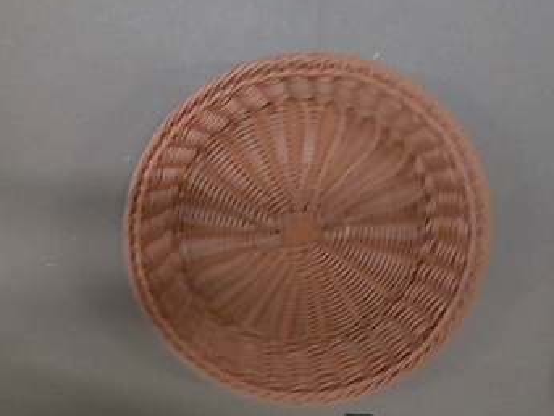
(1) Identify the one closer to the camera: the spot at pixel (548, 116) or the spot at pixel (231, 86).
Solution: The spot at pixel (231, 86).
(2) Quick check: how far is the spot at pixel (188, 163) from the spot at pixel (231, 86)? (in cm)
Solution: 8.5 cm.
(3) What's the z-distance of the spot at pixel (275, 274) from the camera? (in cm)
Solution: 55.8 cm.
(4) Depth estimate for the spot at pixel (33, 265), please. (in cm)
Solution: 56.2 cm.
